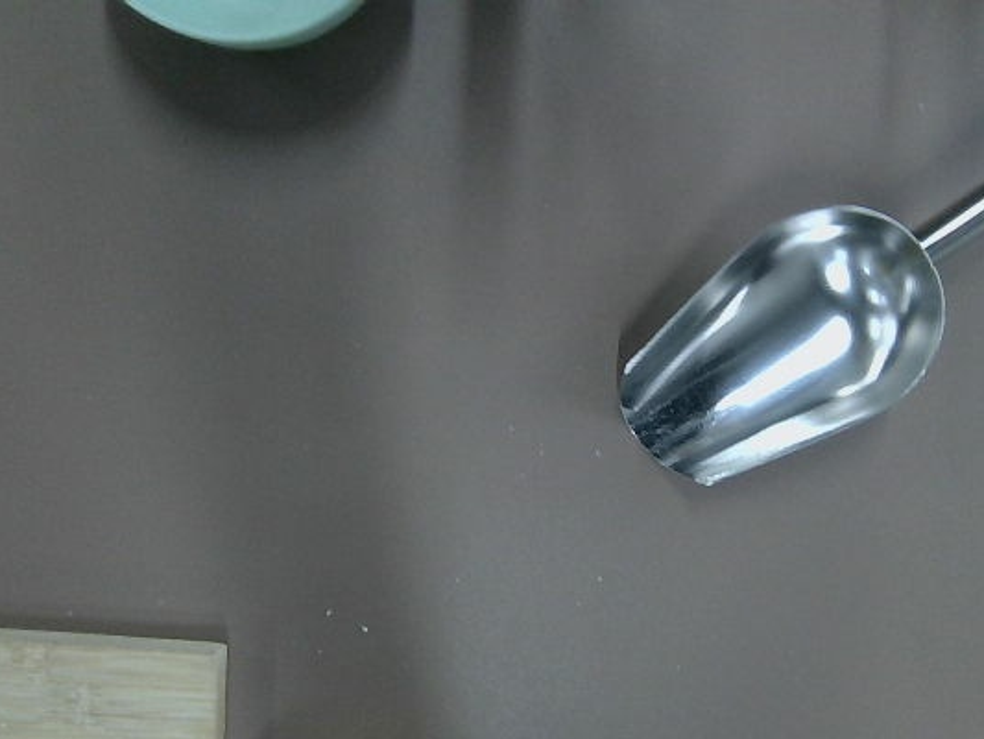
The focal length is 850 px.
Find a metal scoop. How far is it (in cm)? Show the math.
Pixel: (813, 331)
Edges: (844, 206), (920, 376)
Size in pixels = √((920 - 844)² + (376 - 206)²) = 186 px
Real size ≈ 8.3 cm
Distance from the camera = focal length × real size / size in pixels = 850 × 8.3 / 186 = 37.9 cm
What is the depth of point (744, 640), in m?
0.434
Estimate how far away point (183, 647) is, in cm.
40.6
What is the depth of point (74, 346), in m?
0.398
